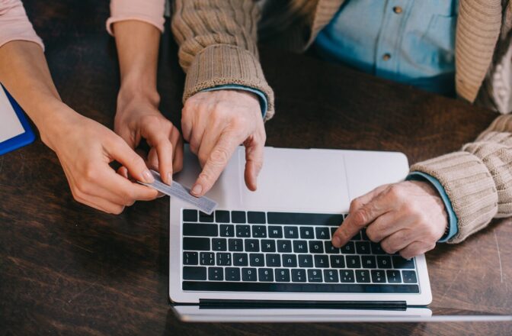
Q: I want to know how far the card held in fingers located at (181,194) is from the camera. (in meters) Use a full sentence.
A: From where the picture was taken, the card held in fingers located at (181,194) is about 0.809 meters away.
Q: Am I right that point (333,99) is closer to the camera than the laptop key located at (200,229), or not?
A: no
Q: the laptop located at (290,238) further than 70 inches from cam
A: no
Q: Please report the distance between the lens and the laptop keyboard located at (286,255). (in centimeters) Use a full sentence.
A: The laptop keyboard located at (286,255) sits 82.1 centimeters from the camera.
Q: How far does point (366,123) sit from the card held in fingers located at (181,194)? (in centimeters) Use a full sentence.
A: From the card held in fingers located at (181,194) to point (366,123) it is 28.9 centimeters.
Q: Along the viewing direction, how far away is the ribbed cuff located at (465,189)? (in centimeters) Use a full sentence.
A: From where the picture was taken, the ribbed cuff located at (465,189) is about 85.5 centimeters away.
